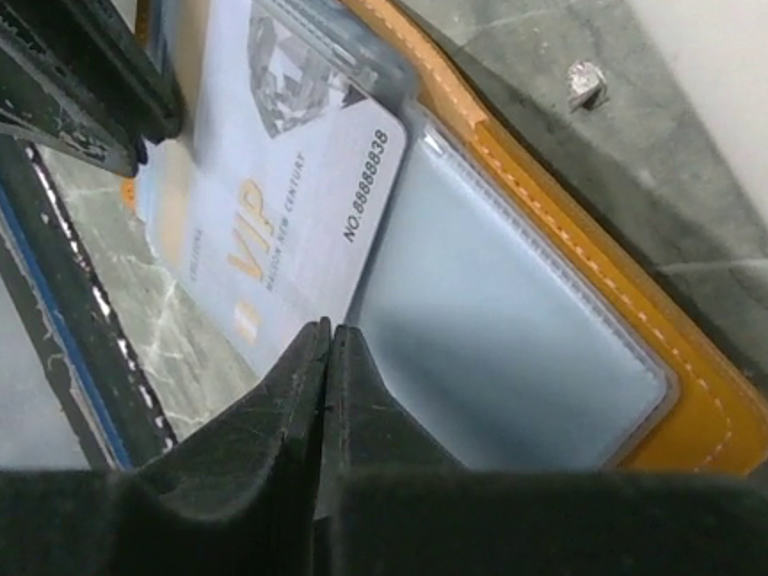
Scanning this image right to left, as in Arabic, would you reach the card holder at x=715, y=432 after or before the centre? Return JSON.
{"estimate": "before"}
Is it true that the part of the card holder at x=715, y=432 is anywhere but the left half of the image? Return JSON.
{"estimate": "yes"}
